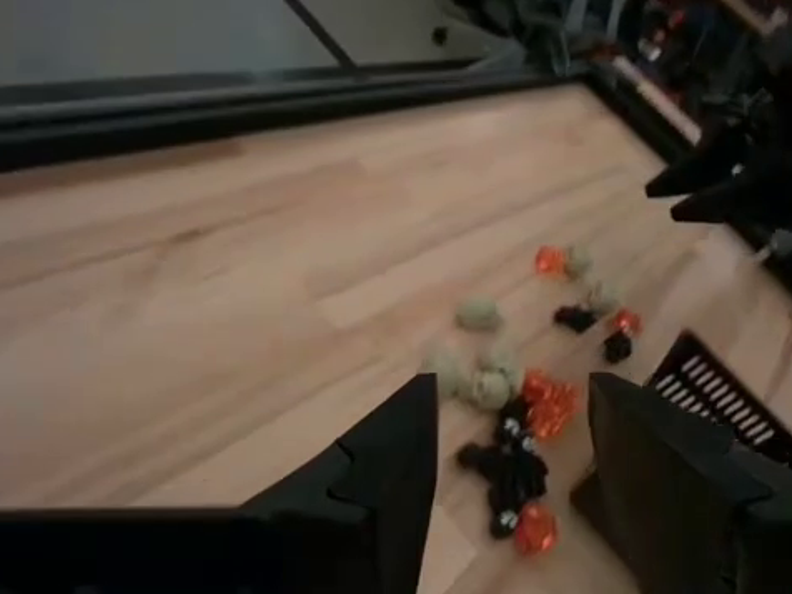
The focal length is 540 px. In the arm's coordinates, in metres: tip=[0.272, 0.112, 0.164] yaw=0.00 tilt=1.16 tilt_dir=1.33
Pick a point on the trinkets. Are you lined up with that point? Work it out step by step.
Trinkets: at (518, 408)
Where the gripper would land if lowered vertically: below the image
Error right in the image ≈ 0.103 m
Error up in the image ≈ 0.115 m
Image right, in the arm's axes = (cos(yaw), sin(yaw)) = (cos(0.00), sin(0.00)) = (1.000, 0.000)
Image up, in the arm's axes = (-sin(yaw), cos(yaw)) = (0.000, 1.000)
Move = error right × image right + error up × image up = 0.103 × (1.000, 0.000) + 0.115 × (0.000, 1.000) = (0.103, 0.115) m
Target = tip + move = (0.272, 0.112) + (0.103, 0.115) = (0.375, 0.227) m
Distance to move = √(0.103² + 0.115²) = 0.154 m
Lined up (within 0.02 m)? 0.154 ≥ 0.02, so no
